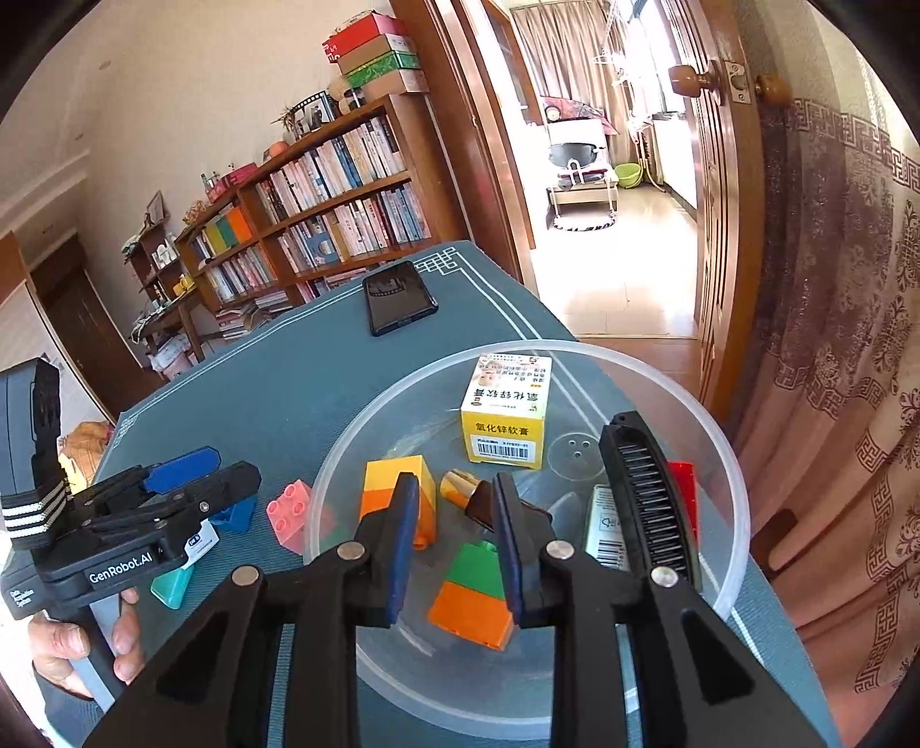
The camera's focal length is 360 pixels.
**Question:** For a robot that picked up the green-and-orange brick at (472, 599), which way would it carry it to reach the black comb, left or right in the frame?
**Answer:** right

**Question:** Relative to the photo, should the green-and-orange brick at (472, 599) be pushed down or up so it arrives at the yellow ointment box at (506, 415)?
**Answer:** up

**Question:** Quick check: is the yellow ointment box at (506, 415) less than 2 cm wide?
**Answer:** no

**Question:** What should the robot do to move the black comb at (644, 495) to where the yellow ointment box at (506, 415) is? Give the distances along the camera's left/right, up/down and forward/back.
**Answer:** 5.6 cm left / 3.3 cm up / 4.3 cm forward

